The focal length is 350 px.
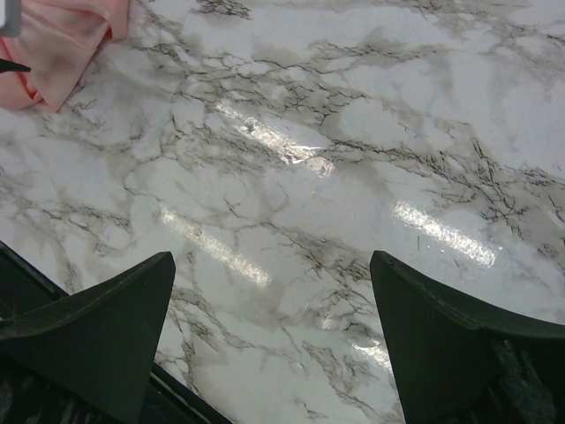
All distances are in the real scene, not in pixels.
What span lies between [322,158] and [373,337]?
0.18m

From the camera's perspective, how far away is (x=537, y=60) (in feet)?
0.99

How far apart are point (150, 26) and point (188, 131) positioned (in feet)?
0.44

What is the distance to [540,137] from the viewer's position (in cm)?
30.0

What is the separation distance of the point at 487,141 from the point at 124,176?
0.38 m

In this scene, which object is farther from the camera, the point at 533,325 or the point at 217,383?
the point at 217,383

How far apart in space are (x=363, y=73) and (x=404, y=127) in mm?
67

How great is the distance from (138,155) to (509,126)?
379 mm

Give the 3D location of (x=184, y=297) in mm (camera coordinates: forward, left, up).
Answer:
(375, 108, -90)

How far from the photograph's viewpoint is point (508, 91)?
0.31 m

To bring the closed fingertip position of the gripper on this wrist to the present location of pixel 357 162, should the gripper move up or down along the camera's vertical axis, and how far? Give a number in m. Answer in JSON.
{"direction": "up", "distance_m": 0.069}

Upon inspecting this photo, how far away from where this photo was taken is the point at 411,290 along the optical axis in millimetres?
102

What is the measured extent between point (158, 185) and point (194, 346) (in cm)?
18.0

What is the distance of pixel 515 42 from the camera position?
1.009 feet

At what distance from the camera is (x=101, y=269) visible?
1.316 feet

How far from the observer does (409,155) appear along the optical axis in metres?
0.33

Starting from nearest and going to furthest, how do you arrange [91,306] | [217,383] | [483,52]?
[91,306], [483,52], [217,383]

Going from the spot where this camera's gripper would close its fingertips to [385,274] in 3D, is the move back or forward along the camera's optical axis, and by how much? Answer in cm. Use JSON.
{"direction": "back", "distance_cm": 1.9}

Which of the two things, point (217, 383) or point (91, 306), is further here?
point (217, 383)

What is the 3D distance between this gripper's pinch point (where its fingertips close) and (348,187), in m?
0.21

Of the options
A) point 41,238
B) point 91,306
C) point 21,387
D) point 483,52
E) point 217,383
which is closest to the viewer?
point 21,387

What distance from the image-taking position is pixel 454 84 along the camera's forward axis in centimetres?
31.8

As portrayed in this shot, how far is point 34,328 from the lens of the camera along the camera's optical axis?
7.2 centimetres

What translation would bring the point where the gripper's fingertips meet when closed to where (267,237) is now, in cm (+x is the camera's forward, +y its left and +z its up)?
(20.6, 1.1, -0.4)

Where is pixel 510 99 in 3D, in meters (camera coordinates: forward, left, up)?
(0.307, -0.202, 0.102)

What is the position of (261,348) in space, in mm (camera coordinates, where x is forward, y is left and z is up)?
(353, 24, -137)

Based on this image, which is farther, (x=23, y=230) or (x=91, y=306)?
(x=23, y=230)
